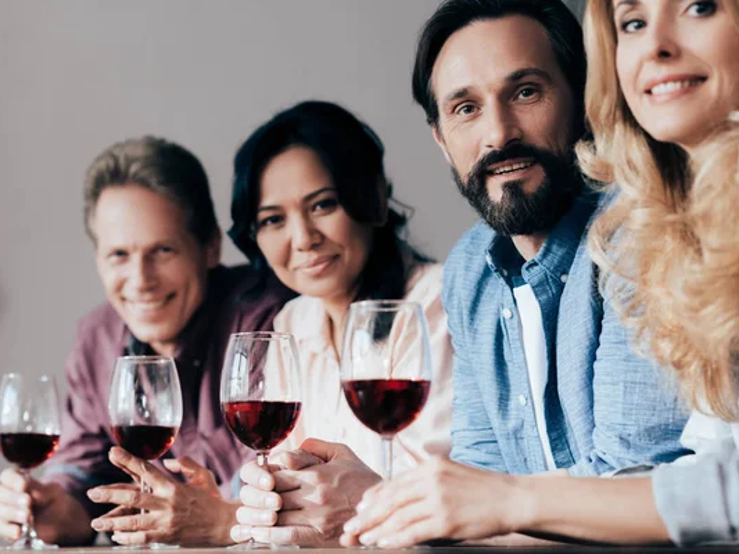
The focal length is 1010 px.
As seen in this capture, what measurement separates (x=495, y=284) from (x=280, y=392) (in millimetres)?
986

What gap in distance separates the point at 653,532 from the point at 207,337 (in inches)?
78.2

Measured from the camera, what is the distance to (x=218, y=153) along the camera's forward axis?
285 cm

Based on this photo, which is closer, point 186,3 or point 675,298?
point 675,298

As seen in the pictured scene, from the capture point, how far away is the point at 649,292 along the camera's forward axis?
1.51 metres

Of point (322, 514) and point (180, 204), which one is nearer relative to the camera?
point (322, 514)

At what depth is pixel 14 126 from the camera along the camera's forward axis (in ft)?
9.97

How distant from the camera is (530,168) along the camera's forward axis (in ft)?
7.49

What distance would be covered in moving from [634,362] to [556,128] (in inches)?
32.1

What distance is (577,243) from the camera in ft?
6.82

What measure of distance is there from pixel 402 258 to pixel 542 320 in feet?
2.26

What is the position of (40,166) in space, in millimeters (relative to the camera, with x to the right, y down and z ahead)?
(-976, -327, 3008)

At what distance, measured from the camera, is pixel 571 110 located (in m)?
2.34

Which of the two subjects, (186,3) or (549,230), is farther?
(186,3)

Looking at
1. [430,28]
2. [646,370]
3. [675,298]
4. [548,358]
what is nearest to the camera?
[675,298]

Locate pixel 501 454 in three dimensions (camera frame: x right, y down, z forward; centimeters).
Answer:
(29, 39, 218)

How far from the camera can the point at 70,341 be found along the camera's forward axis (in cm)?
292

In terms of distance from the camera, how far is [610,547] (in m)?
1.01

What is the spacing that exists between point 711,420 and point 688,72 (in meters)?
0.49

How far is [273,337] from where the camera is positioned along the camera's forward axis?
1.40 meters

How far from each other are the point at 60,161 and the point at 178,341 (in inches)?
25.9

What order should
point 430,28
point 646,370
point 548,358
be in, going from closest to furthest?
point 646,370 → point 548,358 → point 430,28

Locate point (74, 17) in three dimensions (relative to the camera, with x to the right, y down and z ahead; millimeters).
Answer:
(-877, -772, 3005)
